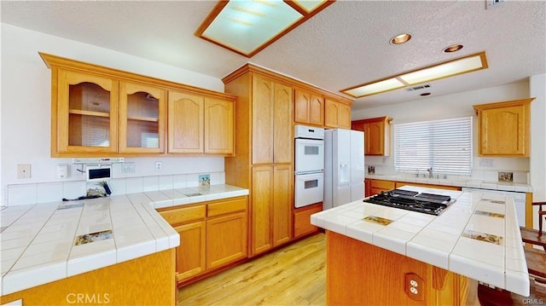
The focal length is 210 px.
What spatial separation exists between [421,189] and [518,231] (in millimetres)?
1211

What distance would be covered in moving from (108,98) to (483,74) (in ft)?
14.1

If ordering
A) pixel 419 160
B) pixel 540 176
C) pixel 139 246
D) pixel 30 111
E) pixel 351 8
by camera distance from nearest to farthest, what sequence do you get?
pixel 139 246
pixel 351 8
pixel 30 111
pixel 540 176
pixel 419 160

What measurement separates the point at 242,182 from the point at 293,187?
2.54 ft

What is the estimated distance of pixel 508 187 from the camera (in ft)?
9.18

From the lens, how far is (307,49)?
2.12 m

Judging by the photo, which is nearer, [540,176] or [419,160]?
[540,176]

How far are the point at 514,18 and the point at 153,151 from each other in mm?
3235

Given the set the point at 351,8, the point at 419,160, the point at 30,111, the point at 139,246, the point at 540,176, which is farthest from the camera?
the point at 419,160

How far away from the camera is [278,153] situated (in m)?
2.79

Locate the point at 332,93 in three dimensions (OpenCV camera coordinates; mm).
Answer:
(981, -988, 3535)

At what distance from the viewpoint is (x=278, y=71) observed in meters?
2.66

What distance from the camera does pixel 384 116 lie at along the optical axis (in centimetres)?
443

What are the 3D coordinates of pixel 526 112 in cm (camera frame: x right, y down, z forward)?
(335, -54, 282)

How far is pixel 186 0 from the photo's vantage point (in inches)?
57.7

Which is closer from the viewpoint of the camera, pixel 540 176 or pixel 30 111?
pixel 30 111

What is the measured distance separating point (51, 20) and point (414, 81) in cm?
405

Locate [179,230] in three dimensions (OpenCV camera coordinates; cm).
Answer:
(-86, 71, 196)

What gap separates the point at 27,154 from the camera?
71.3 inches

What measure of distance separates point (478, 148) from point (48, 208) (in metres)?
5.30

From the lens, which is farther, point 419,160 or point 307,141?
point 419,160

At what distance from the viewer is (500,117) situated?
3.01 m

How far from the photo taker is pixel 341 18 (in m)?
1.65
